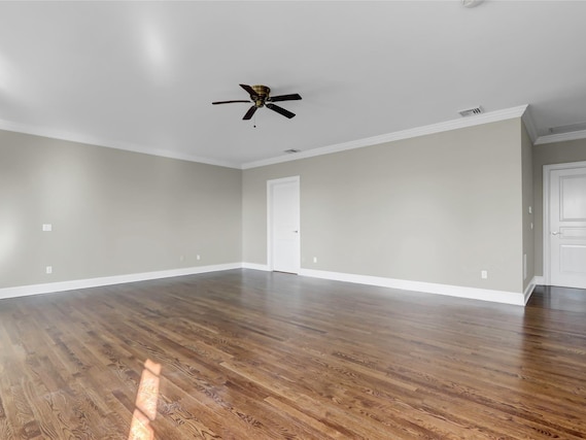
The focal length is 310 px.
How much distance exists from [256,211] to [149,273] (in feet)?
9.05

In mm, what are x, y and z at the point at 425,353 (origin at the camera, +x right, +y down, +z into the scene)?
(1145, 1153, 2639)

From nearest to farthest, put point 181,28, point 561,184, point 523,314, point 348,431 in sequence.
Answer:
point 348,431, point 181,28, point 523,314, point 561,184

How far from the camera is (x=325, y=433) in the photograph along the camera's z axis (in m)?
1.65

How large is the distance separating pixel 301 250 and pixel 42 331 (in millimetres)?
4475

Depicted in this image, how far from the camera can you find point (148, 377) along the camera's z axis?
2261mm

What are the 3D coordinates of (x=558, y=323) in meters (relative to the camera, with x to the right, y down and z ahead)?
(2.97, 1.15, 3.41)

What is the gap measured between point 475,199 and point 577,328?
6.37ft

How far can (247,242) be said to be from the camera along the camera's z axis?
25.6 feet

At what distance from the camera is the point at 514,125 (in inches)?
163

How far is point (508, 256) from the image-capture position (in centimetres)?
419

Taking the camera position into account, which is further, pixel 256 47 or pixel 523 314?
pixel 523 314

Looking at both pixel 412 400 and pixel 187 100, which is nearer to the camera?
pixel 412 400

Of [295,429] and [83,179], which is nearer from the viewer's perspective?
[295,429]

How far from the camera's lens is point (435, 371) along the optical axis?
2327 millimetres

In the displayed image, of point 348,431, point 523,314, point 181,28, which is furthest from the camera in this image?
point 523,314

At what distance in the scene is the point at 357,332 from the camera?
3182mm

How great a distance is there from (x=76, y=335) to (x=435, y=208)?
4.96 metres

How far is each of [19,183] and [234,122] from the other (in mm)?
3487

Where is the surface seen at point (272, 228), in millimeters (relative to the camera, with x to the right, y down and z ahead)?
(-491, 196, 7364)

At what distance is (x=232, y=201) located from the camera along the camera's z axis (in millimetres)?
7713

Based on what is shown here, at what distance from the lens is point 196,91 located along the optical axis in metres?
3.57

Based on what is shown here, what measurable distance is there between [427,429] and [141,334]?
273 cm
